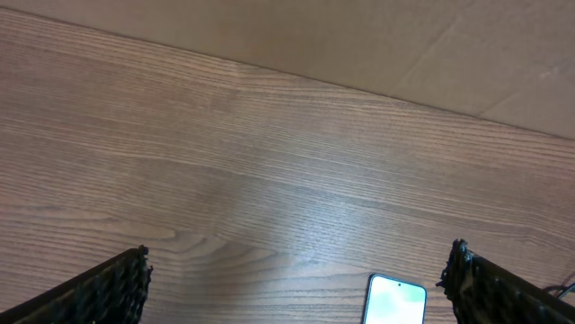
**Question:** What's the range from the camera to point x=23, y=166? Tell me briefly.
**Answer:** 37 centimetres or so.

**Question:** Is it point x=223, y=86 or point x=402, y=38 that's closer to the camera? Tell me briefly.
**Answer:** Looks like point x=402, y=38.

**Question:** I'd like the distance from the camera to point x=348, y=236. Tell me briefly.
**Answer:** The camera is 39 centimetres from point x=348, y=236.

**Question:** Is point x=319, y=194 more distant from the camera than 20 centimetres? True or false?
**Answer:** true

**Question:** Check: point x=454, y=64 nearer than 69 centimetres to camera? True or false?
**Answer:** true

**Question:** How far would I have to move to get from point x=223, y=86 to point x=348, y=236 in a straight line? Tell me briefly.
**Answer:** That's roughly 27 centimetres.

